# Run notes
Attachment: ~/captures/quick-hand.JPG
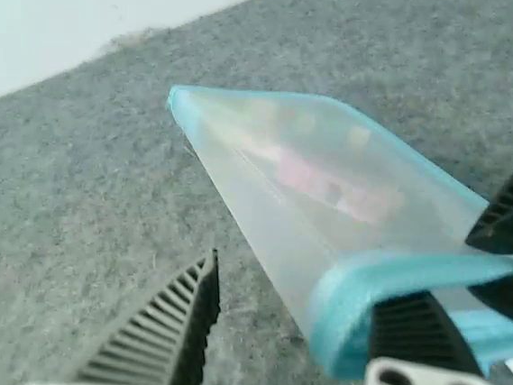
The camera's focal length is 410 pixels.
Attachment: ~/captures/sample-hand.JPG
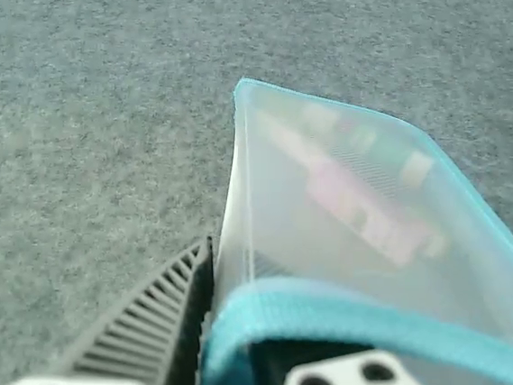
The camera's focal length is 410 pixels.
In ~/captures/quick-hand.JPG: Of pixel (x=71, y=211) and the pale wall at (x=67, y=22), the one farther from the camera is the pale wall at (x=67, y=22).
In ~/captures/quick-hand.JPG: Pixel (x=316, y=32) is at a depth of 329 millimeters.
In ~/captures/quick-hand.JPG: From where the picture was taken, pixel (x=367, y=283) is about 98 millimeters away.
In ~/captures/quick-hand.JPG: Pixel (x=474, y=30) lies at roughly 287 millimeters from the camera.
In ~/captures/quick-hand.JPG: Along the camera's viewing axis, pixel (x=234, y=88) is 312 millimeters out.
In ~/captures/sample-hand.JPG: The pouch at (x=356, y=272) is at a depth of 176 millimeters.
